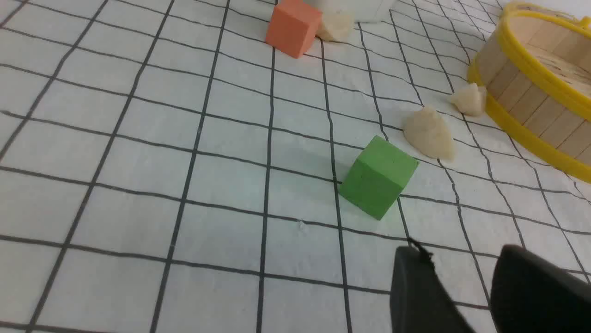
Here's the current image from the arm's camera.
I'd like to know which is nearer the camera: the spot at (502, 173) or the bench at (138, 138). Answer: bench at (138, 138)
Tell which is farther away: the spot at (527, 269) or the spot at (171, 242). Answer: spot at (171, 242)
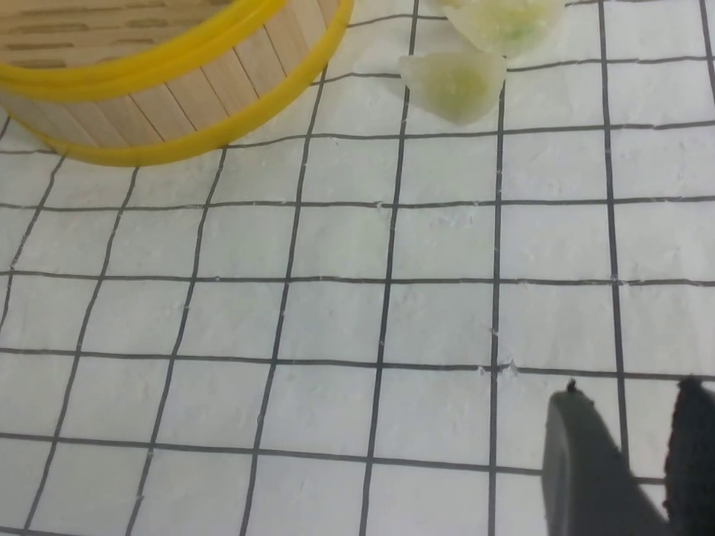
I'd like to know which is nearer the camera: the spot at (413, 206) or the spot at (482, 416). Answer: spot at (482, 416)
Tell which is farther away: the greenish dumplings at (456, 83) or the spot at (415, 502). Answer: greenish dumplings at (456, 83)
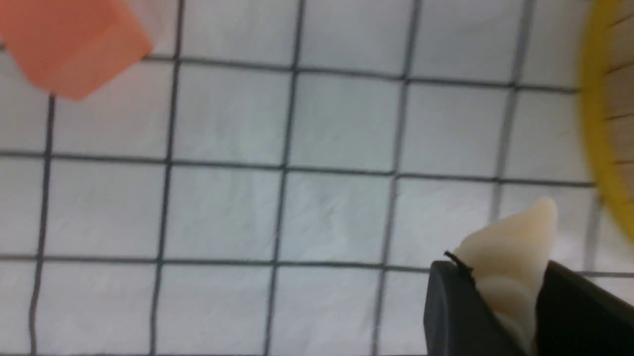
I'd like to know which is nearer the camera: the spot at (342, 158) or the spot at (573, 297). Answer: spot at (573, 297)
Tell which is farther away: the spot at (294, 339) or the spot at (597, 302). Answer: spot at (294, 339)
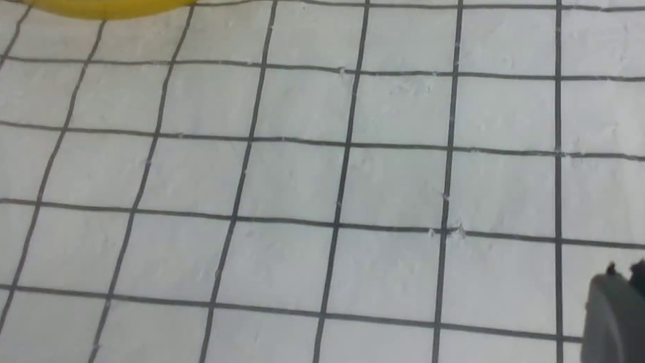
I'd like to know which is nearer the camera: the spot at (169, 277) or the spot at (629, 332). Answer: spot at (629, 332)
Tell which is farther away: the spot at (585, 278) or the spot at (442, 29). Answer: spot at (442, 29)
